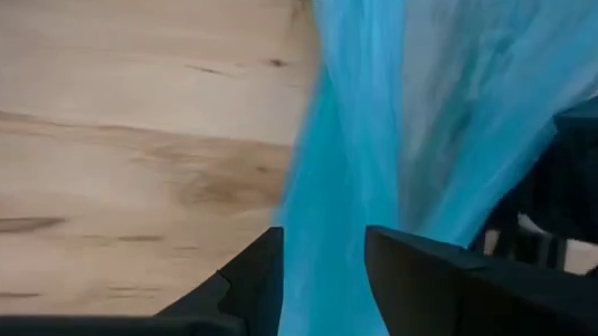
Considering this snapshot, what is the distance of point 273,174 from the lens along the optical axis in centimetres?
22.1

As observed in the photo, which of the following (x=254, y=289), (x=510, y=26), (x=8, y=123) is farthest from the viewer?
(x=510, y=26)

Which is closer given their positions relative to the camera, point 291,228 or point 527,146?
point 527,146

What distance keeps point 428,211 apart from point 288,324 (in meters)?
0.11

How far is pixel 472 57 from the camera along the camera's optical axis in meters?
0.23

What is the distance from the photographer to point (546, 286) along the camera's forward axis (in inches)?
2.12

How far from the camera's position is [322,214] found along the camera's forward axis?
0.22m

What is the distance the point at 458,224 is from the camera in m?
0.21

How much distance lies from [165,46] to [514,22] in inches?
8.31

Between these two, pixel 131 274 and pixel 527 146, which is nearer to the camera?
pixel 527 146

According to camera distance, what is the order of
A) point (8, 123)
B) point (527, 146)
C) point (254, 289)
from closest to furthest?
point (254, 289) → point (527, 146) → point (8, 123)

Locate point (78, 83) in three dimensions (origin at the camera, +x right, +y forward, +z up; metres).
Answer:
(-0.126, 0.204, 0.049)

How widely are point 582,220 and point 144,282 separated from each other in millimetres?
225

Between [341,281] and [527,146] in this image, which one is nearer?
[527,146]

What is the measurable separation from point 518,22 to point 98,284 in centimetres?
29.8

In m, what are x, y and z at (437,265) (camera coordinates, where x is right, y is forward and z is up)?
(0.027, 0.070, -0.019)

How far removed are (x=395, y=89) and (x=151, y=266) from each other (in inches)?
7.20

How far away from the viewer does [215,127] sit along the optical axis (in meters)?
0.21

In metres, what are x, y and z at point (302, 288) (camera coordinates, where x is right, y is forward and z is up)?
(0.002, 0.218, -0.074)

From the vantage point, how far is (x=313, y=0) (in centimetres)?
22.2

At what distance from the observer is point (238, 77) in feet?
0.71

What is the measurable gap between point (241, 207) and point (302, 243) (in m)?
0.04

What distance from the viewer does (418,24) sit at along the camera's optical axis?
0.742 feet
